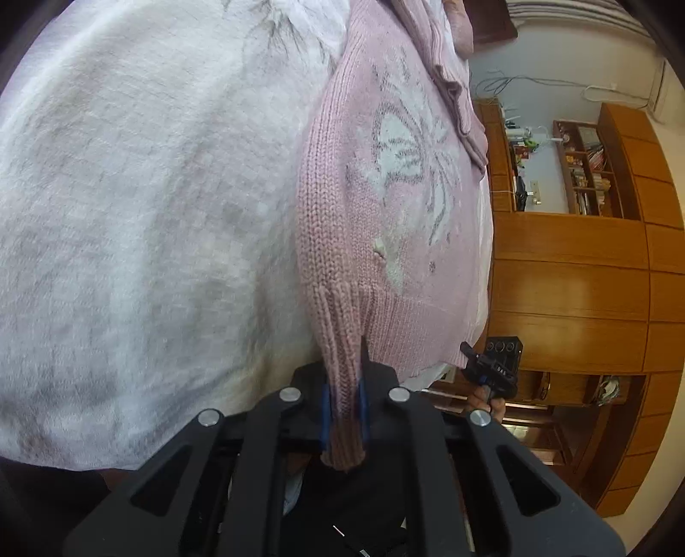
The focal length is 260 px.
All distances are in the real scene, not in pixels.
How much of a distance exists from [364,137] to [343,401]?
129mm

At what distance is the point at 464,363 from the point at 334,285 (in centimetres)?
40.5

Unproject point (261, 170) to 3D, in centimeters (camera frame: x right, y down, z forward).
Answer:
(-2.9, -3.9, 8.4)

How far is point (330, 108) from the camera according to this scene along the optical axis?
0.102 meters

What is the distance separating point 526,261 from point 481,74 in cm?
166.4

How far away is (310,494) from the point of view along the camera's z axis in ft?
1.009

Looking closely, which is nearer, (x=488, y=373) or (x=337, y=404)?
(x=337, y=404)

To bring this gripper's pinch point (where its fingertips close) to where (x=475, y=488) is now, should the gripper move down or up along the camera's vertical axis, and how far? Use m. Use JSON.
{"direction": "down", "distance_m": 0.020}

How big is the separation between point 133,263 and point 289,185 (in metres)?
0.064

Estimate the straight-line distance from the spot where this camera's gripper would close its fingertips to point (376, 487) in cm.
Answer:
32.9

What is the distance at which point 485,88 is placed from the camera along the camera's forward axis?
1.665m

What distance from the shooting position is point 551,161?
6.319 feet

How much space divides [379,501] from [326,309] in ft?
1.197

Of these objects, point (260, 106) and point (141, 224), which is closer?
point (141, 224)

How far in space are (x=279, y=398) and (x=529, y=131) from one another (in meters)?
3.090

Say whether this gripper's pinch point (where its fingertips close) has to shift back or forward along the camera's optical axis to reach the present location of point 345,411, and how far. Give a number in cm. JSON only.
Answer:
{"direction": "back", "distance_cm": 3.6}

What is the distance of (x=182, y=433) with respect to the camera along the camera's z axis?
2.17 inches

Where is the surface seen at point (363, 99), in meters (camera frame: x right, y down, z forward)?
(0.011, -0.104, 0.124)

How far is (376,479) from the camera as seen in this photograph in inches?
12.50

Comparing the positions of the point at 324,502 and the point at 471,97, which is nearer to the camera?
the point at 324,502

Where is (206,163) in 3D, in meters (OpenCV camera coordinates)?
(-0.042, -0.036, 0.066)

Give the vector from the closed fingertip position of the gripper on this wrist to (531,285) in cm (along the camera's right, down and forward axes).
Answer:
(132.4, -0.7, 139.3)

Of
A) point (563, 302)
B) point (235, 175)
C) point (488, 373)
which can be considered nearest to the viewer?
point (235, 175)

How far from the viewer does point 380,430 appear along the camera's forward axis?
0.226ft

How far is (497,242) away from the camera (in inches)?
66.99

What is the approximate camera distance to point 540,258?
150.2 centimetres

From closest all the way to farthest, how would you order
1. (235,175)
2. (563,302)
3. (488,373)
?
(235,175), (488,373), (563,302)
